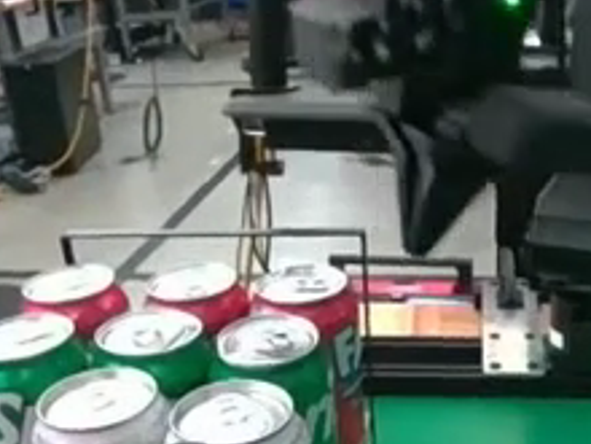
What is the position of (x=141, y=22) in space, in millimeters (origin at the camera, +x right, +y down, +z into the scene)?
(-949, -1222, 5705)

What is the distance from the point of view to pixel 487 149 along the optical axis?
1.198 feet

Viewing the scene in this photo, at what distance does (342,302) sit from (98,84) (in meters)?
4.608

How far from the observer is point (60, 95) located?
14.384 ft

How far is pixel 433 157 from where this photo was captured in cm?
41.9

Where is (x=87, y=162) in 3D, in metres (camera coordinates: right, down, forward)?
(-1.035, -0.284, 4.525)

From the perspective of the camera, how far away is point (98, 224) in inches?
144.63

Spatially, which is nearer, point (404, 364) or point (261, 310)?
point (261, 310)

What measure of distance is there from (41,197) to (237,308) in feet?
12.229

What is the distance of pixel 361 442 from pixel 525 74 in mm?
252

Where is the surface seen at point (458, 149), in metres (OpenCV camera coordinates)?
(0.077, -0.033, 0.411)

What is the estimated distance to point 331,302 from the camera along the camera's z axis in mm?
492

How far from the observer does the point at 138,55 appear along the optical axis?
593.8 centimetres

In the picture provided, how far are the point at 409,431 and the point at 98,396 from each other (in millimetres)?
310

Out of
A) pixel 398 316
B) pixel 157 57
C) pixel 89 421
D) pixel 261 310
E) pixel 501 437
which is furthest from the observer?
pixel 157 57

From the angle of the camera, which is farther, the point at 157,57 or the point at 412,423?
the point at 157,57

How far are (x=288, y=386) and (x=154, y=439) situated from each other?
7.1 centimetres

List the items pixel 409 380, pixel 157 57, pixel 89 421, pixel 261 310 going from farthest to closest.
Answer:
pixel 157 57 → pixel 409 380 → pixel 261 310 → pixel 89 421

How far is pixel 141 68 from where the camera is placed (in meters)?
6.005

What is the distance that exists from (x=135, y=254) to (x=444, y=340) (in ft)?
8.952

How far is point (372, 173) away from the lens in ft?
12.638

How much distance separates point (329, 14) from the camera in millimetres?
386

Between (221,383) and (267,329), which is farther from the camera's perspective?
(267,329)
